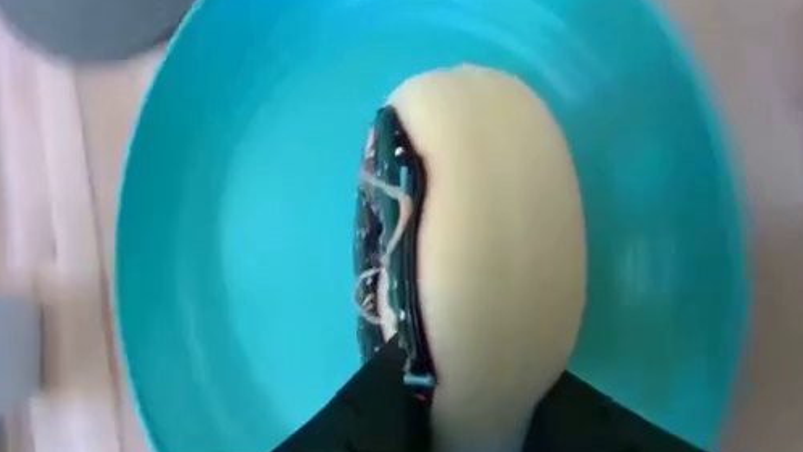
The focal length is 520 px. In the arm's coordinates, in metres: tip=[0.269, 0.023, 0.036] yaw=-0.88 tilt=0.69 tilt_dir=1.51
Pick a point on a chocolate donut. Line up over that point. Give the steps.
Chocolate donut: at (478, 276)
Spot straight below the gripper: (533, 347)
Error right in the image ~ 0.018 m (as if seen from straight overhead; perspective puts the point's pixel left of the landing spot)
Error up in the image ~ 0.014 m
Image right, in the arm's axes = (cos(yaw), sin(yaw)) = (cos(-0.88), sin(-0.88)) = (0.637, -0.771)
Image up, in the arm's axes = (-sin(yaw), cos(yaw)) = (0.771, 0.637)
Move = error right * image right + error up * image up = 0.018 * (0.637, -0.771) + 0.014 * (0.771, 0.637) = (0.022, -0.005) m
New position = tip + move = (0.269, 0.023) + (0.022, -0.005) = (0.291, 0.018) m
Length of the move = sqrt(0.022**2 + (-0.005)**2) = 0.023 m
Lined up before the move (within 0.02 m)? 0.023 >= 0.02, so no
